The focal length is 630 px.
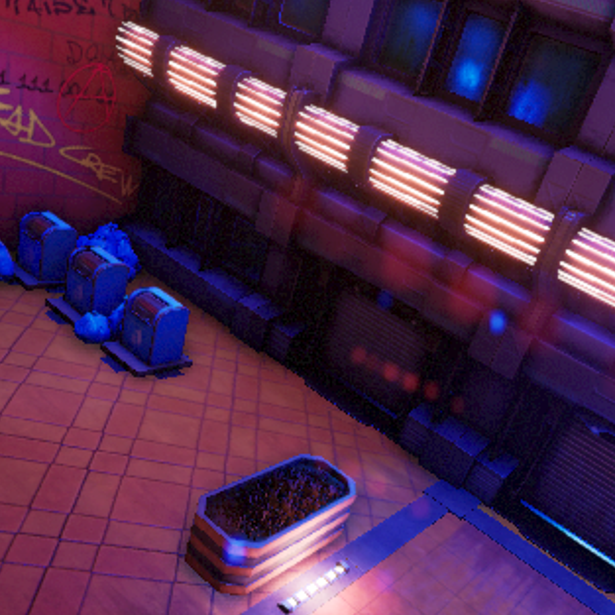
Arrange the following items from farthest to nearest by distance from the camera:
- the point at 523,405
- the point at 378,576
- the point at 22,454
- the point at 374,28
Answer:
1. the point at 374,28
2. the point at 523,405
3. the point at 22,454
4. the point at 378,576

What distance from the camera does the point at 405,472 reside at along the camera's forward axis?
34.0 ft

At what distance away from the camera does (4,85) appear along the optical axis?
1294 cm

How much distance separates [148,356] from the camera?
1115 centimetres

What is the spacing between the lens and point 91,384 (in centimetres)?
1042

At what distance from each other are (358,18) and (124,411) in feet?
24.5

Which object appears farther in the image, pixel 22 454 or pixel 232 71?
pixel 232 71

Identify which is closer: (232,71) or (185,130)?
(232,71)

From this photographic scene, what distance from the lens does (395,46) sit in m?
11.3

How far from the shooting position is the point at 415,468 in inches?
416

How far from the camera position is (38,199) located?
559 inches

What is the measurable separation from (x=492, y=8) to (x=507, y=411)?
612cm

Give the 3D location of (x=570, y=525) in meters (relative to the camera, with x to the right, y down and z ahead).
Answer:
(4.43, 3.66, 9.65)

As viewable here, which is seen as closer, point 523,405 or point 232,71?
point 523,405

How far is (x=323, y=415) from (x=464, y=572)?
13.3ft

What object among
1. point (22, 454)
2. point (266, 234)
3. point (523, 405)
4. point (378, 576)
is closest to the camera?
point (378, 576)

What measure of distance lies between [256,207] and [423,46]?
4125 millimetres

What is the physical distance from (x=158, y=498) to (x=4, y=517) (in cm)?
175

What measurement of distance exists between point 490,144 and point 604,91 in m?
1.65

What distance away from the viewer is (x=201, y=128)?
46.1 feet

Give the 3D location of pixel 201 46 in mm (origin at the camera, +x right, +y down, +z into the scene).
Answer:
(-1869, -4747, 13334)

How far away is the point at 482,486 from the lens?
33.0 feet

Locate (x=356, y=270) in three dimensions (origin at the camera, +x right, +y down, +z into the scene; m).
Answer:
(0.93, -0.57, 11.41)
